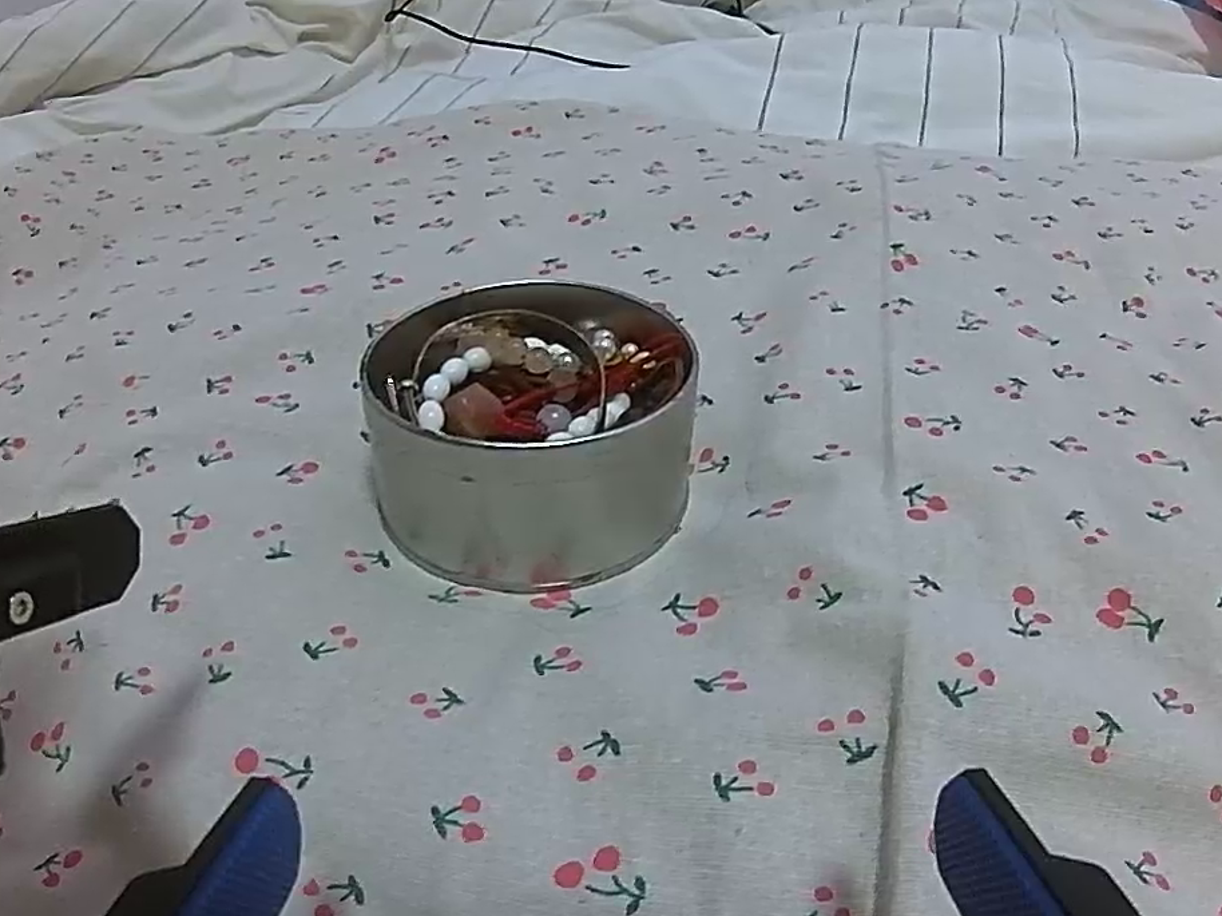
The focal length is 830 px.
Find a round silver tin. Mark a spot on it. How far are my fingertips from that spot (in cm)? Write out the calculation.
Where the fingertips would meet: at (625, 789), depth: about 12.9 cm
Round silver tin: at (531, 516), depth: about 21.0 cm
Forward = object depth - fingertip depth = 21.0 - 12.9 = 8.1 cm
Right of the fingertips: about -2.3 cm
Down from the fingertips: about -4.8 cm
Total distance = sqrt(forward^2 + right^2 + down^2) = sqrt(8.1^2 + (-2.3)^2 + (-4.8)^2) = 9.7 cm
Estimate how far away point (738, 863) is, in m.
0.153
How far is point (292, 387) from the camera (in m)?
0.290
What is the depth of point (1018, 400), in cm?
25.5
